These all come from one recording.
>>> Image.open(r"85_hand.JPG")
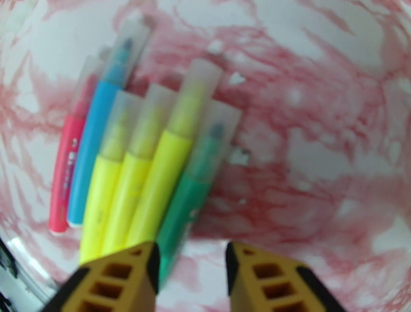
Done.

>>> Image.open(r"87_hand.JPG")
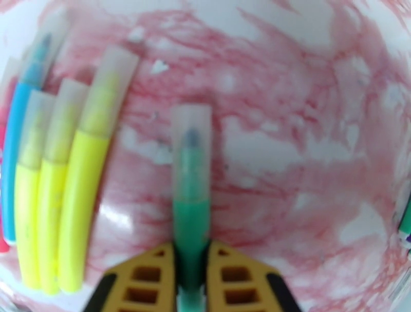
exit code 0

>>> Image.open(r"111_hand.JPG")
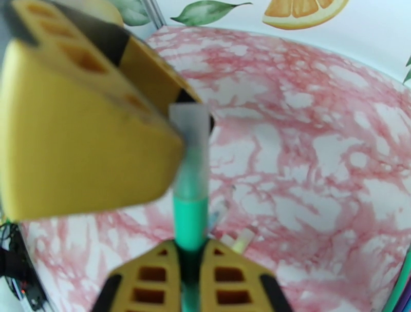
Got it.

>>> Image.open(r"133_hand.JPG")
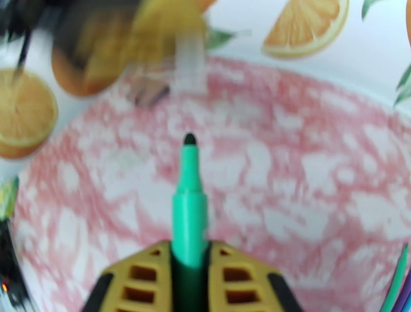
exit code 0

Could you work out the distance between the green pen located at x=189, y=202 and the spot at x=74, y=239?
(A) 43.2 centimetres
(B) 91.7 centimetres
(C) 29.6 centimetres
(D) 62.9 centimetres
(C)
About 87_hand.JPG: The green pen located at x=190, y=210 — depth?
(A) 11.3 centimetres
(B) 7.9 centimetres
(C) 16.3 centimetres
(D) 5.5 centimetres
(B)
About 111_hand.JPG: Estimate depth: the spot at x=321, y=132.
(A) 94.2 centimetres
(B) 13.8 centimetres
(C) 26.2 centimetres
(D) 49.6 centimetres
(C)
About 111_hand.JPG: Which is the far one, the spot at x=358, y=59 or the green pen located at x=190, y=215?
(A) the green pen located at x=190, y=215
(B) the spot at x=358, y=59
(B)
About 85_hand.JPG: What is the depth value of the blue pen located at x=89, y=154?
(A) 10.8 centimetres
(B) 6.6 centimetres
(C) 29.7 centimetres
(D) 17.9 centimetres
(A)
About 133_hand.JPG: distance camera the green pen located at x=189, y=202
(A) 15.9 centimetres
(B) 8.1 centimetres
(B)
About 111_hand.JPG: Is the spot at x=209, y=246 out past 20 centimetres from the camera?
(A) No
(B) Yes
(A)
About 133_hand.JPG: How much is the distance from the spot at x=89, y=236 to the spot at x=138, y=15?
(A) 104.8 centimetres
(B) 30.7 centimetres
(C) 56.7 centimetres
(B)
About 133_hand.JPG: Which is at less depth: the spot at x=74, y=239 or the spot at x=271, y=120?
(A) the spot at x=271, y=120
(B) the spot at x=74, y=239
(B)
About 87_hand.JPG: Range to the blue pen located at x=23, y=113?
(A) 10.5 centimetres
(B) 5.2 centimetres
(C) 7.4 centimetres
(C)
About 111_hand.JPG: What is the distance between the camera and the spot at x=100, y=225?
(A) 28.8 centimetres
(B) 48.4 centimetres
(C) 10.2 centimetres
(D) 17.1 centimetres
(A)
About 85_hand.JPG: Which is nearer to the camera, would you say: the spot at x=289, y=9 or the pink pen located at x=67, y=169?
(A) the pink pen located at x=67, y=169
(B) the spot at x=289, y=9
(B)
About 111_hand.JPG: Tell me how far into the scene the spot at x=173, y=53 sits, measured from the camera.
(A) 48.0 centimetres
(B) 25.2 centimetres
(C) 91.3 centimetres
(A)
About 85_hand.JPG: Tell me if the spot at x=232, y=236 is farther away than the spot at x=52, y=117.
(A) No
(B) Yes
(A)
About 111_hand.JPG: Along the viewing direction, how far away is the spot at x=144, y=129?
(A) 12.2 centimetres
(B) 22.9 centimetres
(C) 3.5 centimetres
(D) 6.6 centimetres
(C)
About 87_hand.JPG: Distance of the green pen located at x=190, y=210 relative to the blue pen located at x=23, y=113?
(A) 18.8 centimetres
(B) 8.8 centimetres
(B)
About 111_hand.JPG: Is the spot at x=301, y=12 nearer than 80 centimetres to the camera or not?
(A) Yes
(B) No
(A)
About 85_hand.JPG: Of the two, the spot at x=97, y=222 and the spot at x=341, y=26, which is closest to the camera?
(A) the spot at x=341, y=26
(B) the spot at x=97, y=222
(A)
